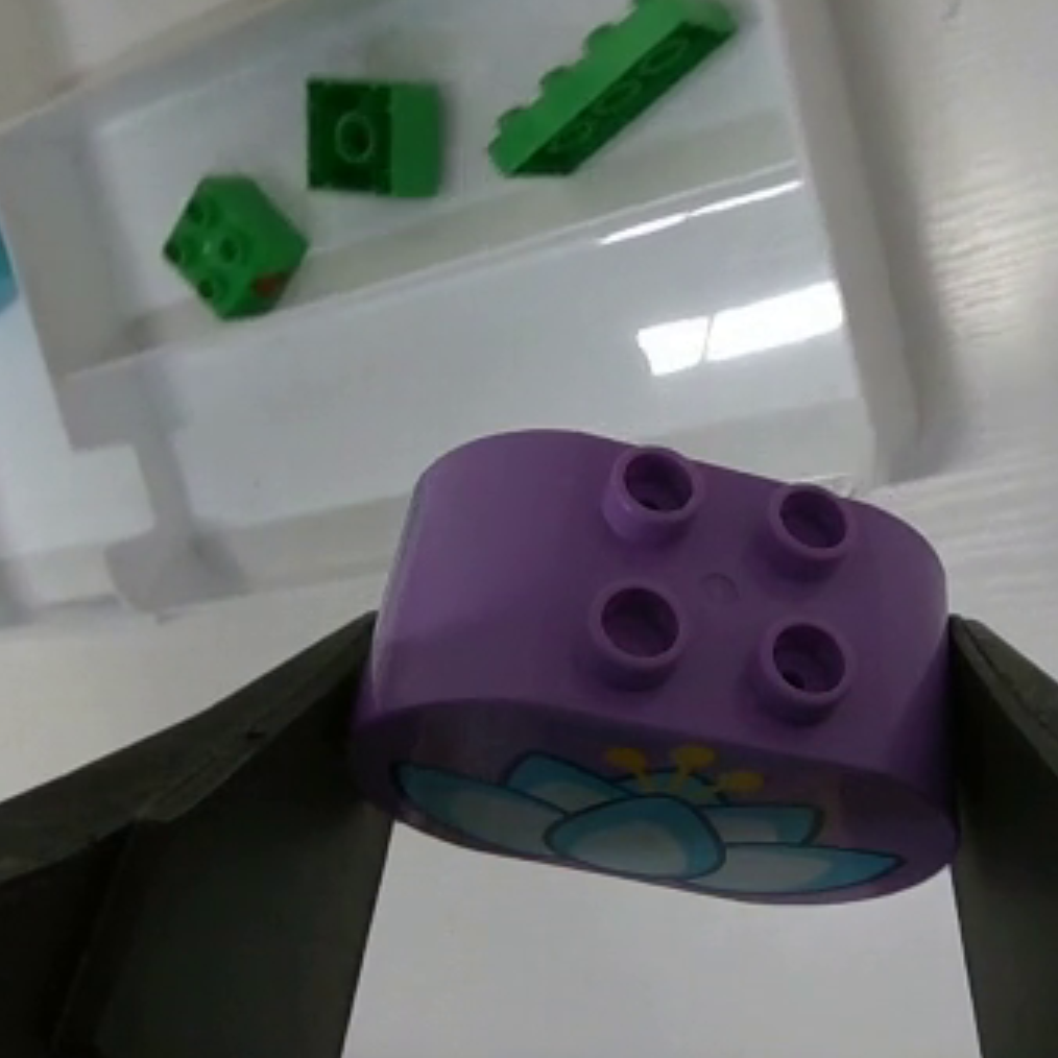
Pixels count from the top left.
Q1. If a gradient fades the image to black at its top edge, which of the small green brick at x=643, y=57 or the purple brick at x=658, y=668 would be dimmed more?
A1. the small green brick

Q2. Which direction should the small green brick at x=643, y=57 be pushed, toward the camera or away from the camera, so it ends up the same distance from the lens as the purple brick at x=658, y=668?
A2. toward the camera

